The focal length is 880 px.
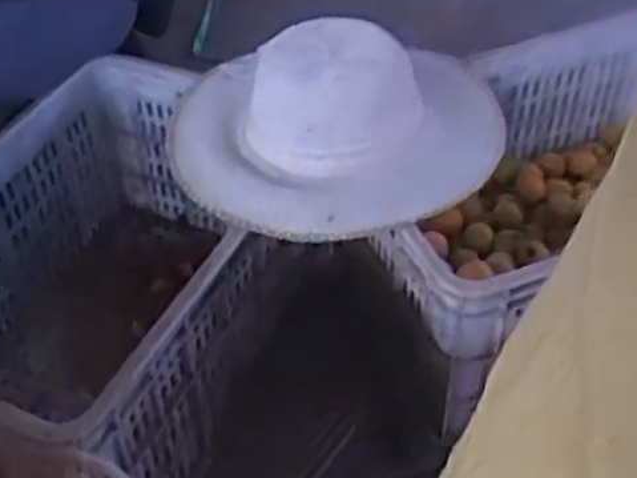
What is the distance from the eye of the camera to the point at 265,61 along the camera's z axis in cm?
96.8

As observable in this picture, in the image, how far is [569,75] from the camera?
1.238 m

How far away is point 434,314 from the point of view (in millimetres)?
934

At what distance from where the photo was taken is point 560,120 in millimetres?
1287

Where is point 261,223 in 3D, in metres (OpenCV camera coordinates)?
(-0.060, -0.017, 0.927)

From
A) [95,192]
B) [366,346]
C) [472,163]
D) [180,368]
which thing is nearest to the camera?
[180,368]

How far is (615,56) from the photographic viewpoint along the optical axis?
1.263 metres

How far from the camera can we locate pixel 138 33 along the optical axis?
1.303 meters

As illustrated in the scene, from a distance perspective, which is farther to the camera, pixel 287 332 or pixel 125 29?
pixel 125 29

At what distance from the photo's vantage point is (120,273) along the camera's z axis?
119.7cm

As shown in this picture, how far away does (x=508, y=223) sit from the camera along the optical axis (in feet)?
3.841

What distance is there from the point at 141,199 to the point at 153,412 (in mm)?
506

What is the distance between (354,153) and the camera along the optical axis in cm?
96.4

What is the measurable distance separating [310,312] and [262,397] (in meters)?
0.119

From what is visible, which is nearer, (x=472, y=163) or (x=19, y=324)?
(x=472, y=163)

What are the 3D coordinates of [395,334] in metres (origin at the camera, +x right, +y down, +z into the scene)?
(0.096, 0.119, 1.112)

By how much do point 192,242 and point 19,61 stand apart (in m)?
0.346

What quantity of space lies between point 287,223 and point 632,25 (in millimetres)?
634

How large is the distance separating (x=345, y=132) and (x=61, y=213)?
1.472 feet

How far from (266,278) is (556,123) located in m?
0.513

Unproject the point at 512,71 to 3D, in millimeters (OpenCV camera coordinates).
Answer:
(254, -220, 1178)

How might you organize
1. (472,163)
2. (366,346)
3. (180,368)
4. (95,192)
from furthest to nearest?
(95,192) > (366,346) > (472,163) > (180,368)

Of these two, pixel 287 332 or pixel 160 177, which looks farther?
pixel 160 177
